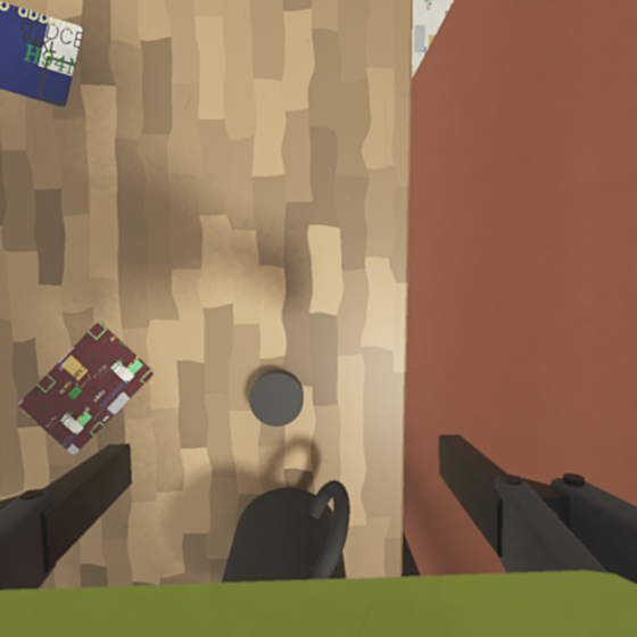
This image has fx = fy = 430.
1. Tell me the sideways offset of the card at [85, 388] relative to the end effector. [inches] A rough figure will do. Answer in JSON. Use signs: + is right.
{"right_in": -6}
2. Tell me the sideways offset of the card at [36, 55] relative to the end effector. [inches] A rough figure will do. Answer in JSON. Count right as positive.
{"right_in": -7}
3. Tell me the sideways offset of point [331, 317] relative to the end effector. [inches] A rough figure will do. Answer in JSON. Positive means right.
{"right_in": 1}
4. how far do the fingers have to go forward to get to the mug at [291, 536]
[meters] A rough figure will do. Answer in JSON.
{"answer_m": 0.11}
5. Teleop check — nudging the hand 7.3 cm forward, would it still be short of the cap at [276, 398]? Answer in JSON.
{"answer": true}
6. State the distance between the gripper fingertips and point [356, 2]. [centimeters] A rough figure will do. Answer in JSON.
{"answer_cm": 30}
